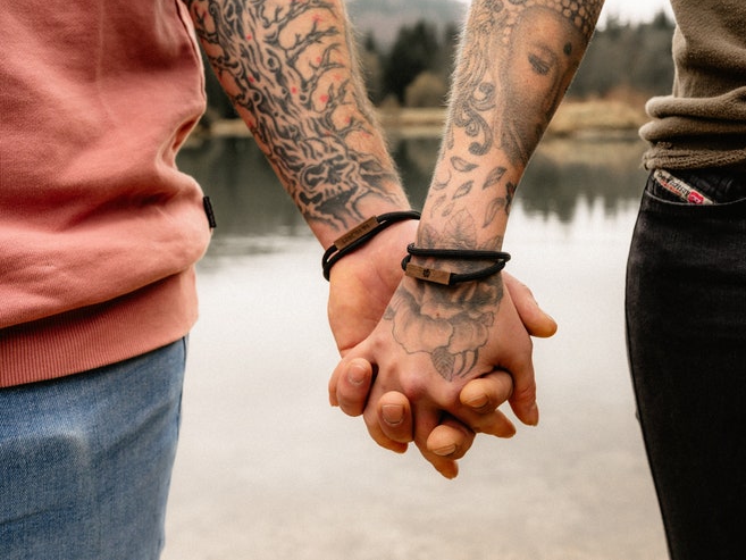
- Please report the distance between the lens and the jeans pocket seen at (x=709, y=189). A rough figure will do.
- 31 inches.
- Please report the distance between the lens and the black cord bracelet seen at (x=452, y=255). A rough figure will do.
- 31 inches.
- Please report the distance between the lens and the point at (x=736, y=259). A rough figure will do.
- 31 inches.
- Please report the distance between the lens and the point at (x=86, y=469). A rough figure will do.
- 28 inches.
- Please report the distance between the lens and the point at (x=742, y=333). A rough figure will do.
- 31 inches.
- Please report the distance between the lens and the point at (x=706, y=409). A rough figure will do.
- 32 inches.
